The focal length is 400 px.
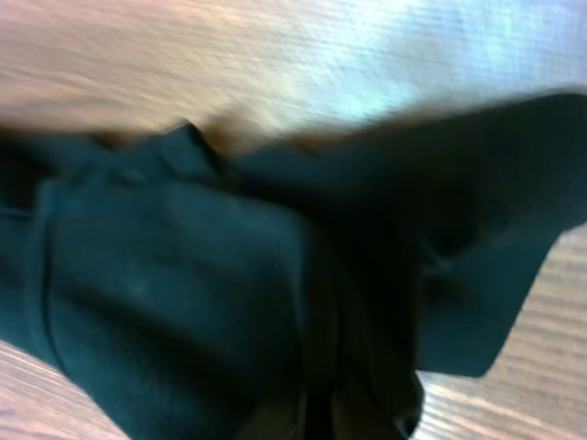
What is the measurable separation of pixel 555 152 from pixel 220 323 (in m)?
0.19

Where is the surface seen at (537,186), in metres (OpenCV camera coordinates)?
(0.111, -0.015, 0.173)

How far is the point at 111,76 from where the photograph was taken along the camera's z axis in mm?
227

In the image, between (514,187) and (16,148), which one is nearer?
(514,187)

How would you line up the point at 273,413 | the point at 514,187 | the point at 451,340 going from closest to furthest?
the point at 273,413, the point at 514,187, the point at 451,340

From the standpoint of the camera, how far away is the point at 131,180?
0.787 feet

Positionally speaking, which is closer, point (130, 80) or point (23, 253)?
point (130, 80)

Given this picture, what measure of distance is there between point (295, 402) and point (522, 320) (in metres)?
0.18

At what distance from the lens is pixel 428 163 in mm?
186

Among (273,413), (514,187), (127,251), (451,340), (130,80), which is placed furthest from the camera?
(127,251)

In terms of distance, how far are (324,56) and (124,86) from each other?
116 mm

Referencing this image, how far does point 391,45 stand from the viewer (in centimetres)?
17.8

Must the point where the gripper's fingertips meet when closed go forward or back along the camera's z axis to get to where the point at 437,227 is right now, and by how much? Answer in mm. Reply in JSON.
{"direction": "forward", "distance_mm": 96}

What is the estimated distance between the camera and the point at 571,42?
0.512 feet

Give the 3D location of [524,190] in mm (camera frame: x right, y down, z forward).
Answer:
(106, -14, 175)

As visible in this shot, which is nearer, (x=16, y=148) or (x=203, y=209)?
(x=203, y=209)

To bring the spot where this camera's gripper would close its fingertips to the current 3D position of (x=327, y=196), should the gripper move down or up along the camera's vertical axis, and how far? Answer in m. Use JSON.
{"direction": "up", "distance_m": 0.047}

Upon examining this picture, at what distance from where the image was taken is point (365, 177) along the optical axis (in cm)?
19.6

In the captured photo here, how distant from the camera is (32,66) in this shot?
24.2 centimetres

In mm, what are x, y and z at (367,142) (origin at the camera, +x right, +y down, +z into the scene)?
(37, -38, 194)

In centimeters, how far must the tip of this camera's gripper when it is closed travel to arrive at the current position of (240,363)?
14.6

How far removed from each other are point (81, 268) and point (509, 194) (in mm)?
252

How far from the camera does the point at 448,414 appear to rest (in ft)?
0.74

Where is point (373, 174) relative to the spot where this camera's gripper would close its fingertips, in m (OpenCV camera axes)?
(0.034, -0.057, 0.100)

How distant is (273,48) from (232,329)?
152mm

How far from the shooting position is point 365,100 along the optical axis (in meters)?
0.19
